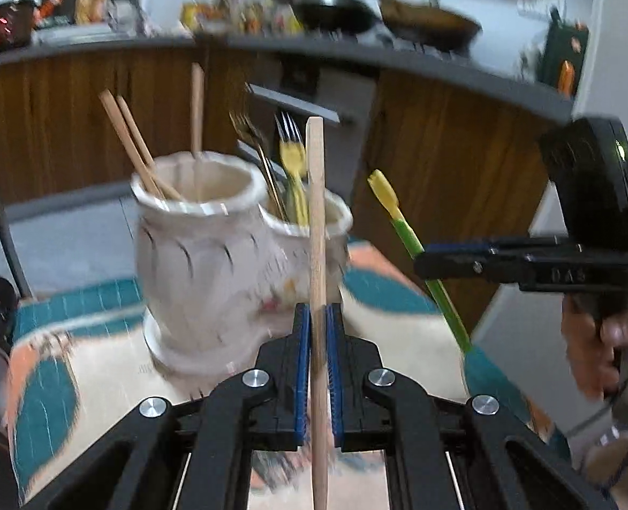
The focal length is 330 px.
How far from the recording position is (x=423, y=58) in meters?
0.50

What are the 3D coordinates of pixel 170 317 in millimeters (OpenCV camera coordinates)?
(-92, 41, 197)

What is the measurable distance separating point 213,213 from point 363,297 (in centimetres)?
23.4

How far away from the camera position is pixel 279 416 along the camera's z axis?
0.234ft

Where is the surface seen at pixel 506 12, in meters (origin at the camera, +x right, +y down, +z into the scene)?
(0.654, -0.806, 0.741)

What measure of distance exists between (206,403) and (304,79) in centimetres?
91.3

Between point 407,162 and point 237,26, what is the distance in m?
1.50

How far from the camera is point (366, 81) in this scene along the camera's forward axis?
2.173 feet

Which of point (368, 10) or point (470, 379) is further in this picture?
point (368, 10)

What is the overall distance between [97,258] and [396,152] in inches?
43.49

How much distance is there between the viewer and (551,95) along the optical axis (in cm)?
35.0

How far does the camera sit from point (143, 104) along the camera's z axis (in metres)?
1.24

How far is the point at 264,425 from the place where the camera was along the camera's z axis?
2.72 inches

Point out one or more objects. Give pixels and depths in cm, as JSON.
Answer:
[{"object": "quilted mat", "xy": [51, 392], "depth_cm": 18.2}, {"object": "wooden counter", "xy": [453, 163], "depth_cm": 55.8}, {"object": "white two-cup ceramic holder", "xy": [201, 259], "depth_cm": 17.6}, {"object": "wooden chopstick", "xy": [316, 227], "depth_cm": 13.9}]

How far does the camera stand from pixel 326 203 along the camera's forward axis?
0.914 ft

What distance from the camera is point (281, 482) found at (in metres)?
0.18

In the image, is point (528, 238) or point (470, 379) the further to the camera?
point (470, 379)
